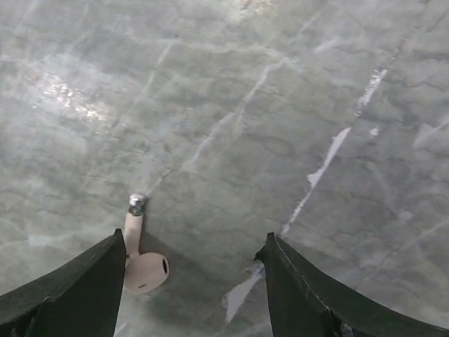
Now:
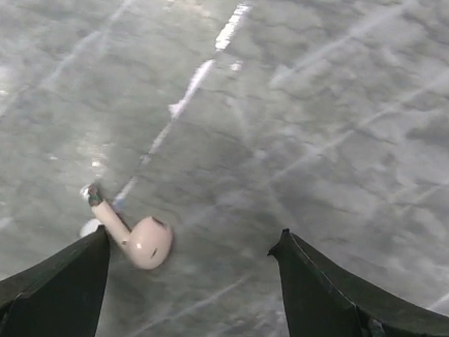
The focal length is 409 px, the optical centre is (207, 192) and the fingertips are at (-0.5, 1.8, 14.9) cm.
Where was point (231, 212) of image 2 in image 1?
[376, 272]
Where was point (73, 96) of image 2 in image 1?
[213, 175]
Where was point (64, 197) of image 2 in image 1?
[212, 266]
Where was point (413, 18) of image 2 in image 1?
out of view
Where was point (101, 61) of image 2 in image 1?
[238, 140]
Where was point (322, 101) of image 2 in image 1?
out of view
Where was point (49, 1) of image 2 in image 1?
[184, 91]
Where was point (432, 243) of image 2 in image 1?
out of view
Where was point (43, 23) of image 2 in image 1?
[181, 111]
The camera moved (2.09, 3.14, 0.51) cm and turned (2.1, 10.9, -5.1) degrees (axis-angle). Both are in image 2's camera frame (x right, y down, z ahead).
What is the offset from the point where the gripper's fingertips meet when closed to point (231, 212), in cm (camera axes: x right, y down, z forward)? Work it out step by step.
Same point in image 1: (376, 272)
Lens distortion: small
Corrected for the turn = (376, 272) rotated by (-2.1, -10.9, 5.1) degrees = (284, 294)
Shift in y = 294 - 212 = 82 px
Pixels from centre = 294 - 192 = 102 px
Depth = (focal length * move down - pixels from centre * move ahead) / shift = (409 * 3.14 - 102 * 0.51) / 82 = (1284.26 - 52.02) / 82 = 1232.24 / 82 = 15.0 cm
Right of the camera = (x - centre x) * depth / focal length = (231 - 207) * 15.0 / 409 = 0.9 cm
Down from the camera = (y - centre y) * depth / focal length = (212 - 192) * 15.0 / 409 = 0.7 cm
From the fingertips = (right, down, depth) - fingertips = (0.9, 0.7, 15.0) - (-0.5, 1.8, 14.9) = (1.4, -1.1, 0.1) cm
If I closed now, would that point be between the fingertips? maybe
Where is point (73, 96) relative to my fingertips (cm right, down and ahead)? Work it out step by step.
Same point in image 1: (213, 175)
Lens distortion: small
Corrected for the turn = (213, 175) rotated by (-2.1, -10.9, 5.1) degrees = (135, 187)
Shift in y = 187 - 96 = 91 px
Pixels from centre = 187 - 192 = -5 px
Depth = (focal length * move down - pixels from centre * move ahead) / shift = (409 * 3.14 - (-5) * 0.51) / 91 = (1284.26 - (-2.55)) / 91 = 1286.81 / 91 = 14.1 cm
Right of the camera = (x - centre x) * depth / focal length = (73 - 207) * 14.1 / 409 = -4.6 cm
Down from the camera = (y - centre y) * depth / focal length = (96 - 192) * 14.1 / 409 = -3.3 cm
From the fingertips = (right, down, depth) - fingertips = (-4.6, -3.3, 14.1) - (-0.5, 1.8, 14.9) = (-4.1, -5.1, -0.8) cm
If I closed now, would that point be between the fingertips? no
